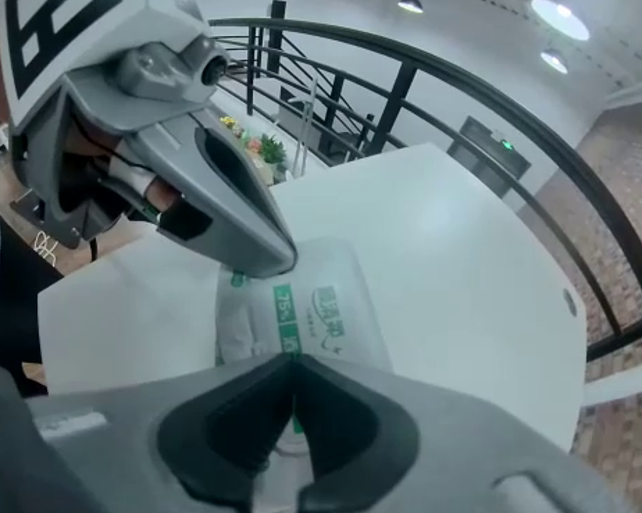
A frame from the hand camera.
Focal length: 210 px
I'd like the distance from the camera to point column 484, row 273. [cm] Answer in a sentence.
Its depth is about 27.4 cm.
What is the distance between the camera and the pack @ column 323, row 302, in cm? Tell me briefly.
Approximately 11.7 cm.
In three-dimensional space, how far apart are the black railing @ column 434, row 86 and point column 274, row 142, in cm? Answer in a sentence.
My estimate is 461.3 cm.
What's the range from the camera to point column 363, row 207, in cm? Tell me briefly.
27.7 cm, roughly.
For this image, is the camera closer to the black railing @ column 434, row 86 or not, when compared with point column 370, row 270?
No
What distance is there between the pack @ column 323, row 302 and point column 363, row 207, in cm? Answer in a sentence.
I'd say 19.2 cm.
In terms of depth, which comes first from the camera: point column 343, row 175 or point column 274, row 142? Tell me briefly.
Closer: point column 343, row 175
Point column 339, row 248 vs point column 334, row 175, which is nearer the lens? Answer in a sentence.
That would be point column 339, row 248.
